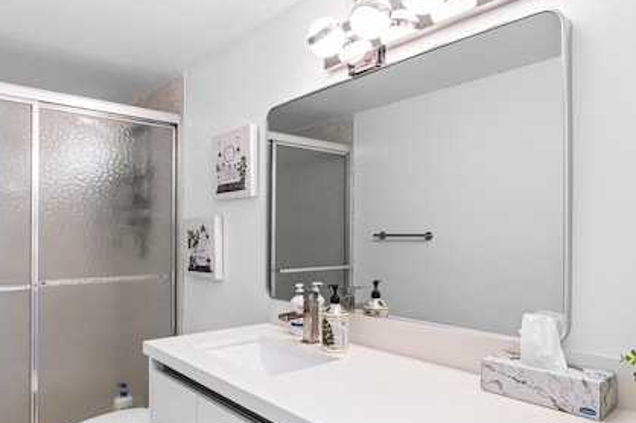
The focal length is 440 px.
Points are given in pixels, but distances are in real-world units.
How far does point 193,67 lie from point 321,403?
2044 millimetres

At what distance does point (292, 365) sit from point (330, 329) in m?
0.20

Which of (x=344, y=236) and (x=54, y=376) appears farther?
(x=54, y=376)

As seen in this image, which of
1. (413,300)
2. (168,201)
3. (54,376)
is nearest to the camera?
(413,300)

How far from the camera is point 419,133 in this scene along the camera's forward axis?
4.70 feet

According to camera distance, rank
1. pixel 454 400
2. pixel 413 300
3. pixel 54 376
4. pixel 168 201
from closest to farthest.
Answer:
1. pixel 454 400
2. pixel 413 300
3. pixel 54 376
4. pixel 168 201

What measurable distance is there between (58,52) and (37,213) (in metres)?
0.87

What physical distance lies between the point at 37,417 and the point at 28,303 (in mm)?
575

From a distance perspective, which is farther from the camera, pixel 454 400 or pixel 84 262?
pixel 84 262

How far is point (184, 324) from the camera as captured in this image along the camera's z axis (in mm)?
2437

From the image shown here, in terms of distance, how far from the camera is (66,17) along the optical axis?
5.99 feet

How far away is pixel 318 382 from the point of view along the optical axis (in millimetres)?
1100

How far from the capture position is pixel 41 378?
1.96m

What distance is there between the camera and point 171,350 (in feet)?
4.35

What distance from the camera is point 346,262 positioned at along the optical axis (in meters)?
1.61

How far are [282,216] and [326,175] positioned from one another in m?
0.30

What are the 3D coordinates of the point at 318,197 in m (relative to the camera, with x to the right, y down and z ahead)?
(-0.01, -0.05, 1.72)

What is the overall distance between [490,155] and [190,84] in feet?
5.79

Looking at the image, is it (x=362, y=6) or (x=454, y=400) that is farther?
(x=362, y=6)

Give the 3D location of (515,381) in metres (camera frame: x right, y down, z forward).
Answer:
(0.44, 0.39, 1.06)

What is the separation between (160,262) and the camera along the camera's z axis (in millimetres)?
2449

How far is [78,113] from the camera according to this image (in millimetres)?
2179

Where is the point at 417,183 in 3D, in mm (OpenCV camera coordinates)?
(299, -84, 1427)
